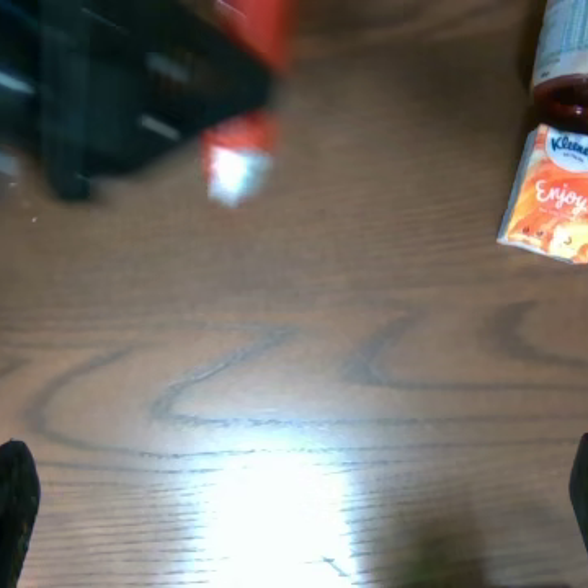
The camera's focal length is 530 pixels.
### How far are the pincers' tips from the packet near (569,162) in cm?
29.2

